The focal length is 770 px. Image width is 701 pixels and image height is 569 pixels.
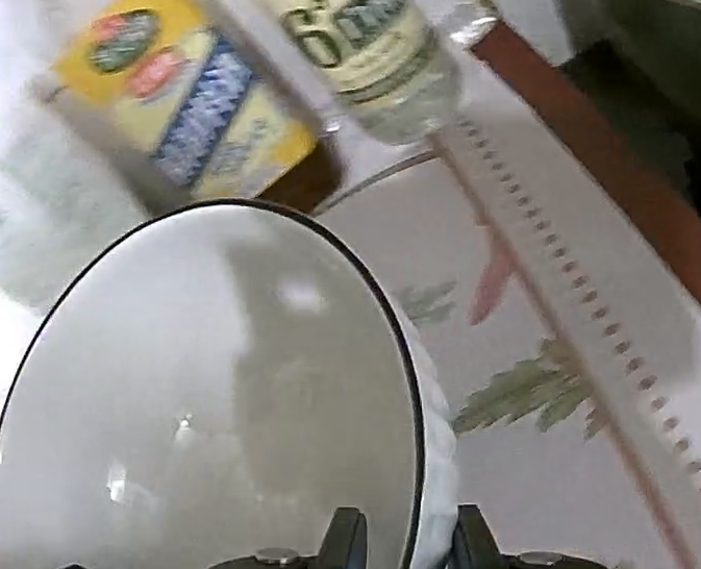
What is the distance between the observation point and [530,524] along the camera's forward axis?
0.834 ft

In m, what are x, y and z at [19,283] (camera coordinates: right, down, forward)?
(-0.193, -0.003, 0.426)

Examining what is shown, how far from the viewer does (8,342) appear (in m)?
0.505

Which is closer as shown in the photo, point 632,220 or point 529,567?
point 529,567

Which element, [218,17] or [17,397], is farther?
[218,17]

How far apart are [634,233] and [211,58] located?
0.209 meters

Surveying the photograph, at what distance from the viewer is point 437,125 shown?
1.331 feet

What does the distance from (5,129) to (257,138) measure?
14.2 cm

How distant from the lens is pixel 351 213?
0.406 m

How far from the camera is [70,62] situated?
0.340m

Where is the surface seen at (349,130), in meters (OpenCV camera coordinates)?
(-0.001, -0.087, 0.438)

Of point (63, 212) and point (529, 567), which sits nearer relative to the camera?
point (529, 567)

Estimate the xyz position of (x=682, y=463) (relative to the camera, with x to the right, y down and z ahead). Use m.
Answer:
(0.109, 0.058, 0.235)

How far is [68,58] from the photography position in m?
0.337

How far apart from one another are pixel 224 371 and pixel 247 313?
1.7 centimetres

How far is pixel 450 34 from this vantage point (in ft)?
1.437

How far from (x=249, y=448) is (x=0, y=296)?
37.0cm

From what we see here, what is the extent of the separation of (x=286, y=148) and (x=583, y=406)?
208mm

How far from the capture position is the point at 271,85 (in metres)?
0.387

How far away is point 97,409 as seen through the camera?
6.97 inches

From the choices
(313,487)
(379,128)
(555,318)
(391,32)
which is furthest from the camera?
(379,128)

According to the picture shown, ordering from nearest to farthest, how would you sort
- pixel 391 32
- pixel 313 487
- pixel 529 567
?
pixel 529 567 < pixel 313 487 < pixel 391 32

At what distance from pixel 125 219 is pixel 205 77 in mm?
105
